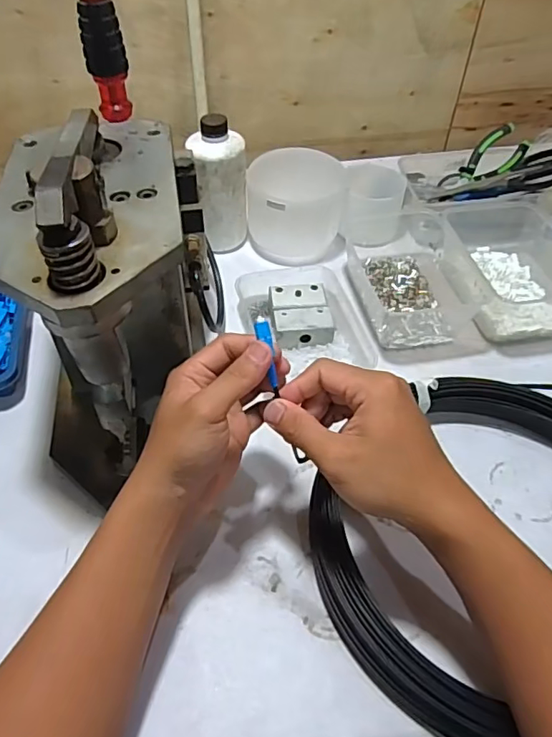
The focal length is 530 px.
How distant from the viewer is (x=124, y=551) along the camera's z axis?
328mm

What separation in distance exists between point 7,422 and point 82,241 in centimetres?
29.5

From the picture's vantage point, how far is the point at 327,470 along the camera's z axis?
0.331 metres

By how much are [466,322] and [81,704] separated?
19.57 inches

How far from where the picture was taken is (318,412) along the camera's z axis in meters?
0.372

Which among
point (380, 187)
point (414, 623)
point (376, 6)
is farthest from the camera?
point (376, 6)

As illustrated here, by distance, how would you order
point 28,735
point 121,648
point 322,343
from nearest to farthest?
point 28,735 → point 121,648 → point 322,343

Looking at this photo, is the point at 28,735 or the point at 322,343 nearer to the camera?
the point at 28,735

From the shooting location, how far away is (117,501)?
339 mm

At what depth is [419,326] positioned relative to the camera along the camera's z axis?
60.3 cm

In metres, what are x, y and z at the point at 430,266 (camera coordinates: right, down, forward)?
(0.191, -0.128, 0.663)

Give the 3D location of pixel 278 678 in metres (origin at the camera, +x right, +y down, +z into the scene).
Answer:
(0.001, 0.211, 0.370)

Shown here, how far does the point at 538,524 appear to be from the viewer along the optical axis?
453 millimetres

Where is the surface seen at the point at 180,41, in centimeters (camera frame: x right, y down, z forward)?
(-14.5, -49.9, 77.1)

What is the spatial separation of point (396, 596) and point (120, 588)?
209 millimetres

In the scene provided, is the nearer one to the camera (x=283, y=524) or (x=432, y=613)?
(x=432, y=613)

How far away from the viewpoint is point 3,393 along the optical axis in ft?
1.692

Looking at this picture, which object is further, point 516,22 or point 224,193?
point 516,22

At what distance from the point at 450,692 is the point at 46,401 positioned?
1.366ft

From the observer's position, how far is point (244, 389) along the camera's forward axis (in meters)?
0.339

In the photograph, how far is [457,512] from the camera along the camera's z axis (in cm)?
32.0

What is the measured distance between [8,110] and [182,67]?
0.284 meters

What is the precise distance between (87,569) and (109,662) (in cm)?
5.3
